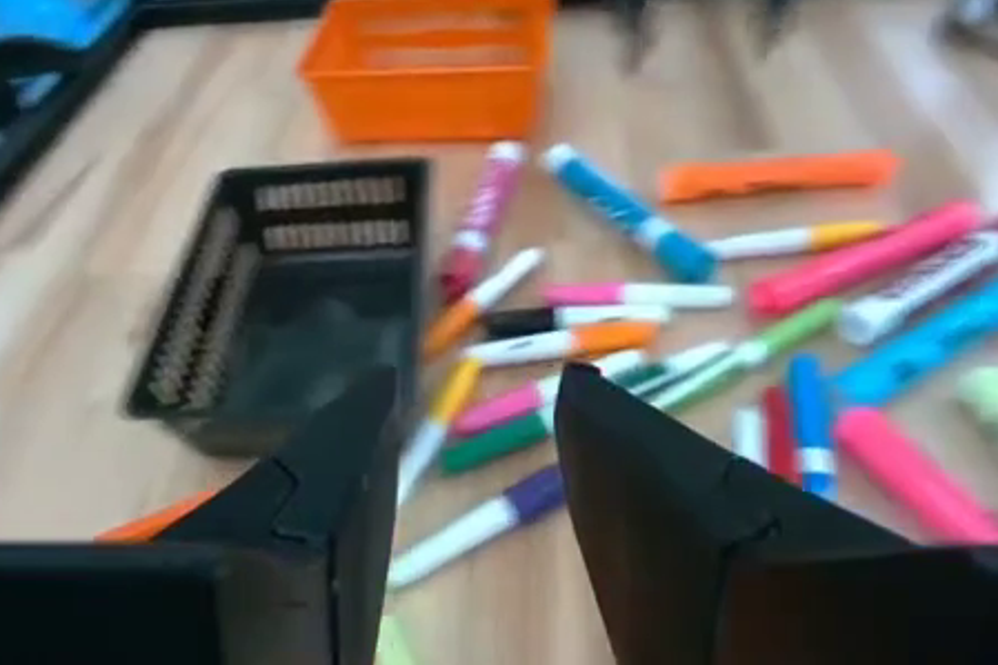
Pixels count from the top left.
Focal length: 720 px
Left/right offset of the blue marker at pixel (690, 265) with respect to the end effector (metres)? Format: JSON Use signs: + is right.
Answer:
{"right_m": 0.12}
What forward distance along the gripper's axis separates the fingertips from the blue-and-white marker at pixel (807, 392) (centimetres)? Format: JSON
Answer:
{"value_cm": 16}
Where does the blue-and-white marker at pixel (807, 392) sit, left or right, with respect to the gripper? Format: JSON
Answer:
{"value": "right"}
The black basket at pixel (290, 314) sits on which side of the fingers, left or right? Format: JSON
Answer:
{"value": "left"}
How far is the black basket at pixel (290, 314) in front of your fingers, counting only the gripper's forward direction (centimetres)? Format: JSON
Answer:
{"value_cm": 24}
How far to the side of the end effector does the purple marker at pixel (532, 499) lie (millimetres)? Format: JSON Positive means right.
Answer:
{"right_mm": 34}
